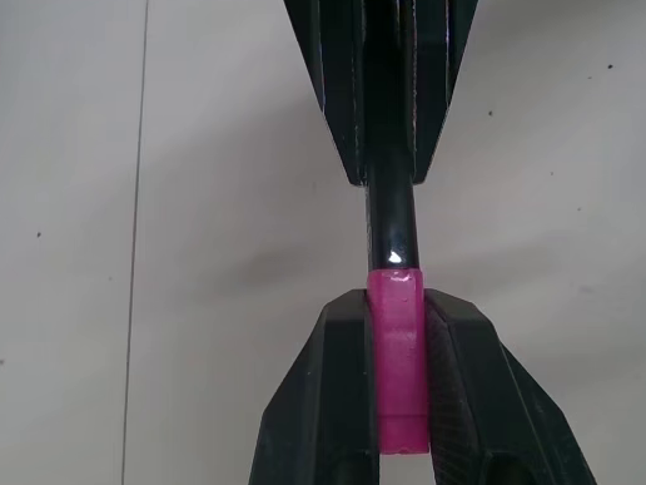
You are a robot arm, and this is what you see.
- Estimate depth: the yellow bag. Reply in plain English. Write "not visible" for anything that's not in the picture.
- not visible
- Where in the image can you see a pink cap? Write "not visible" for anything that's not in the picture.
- (396, 360)
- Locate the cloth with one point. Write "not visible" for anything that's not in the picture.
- not visible
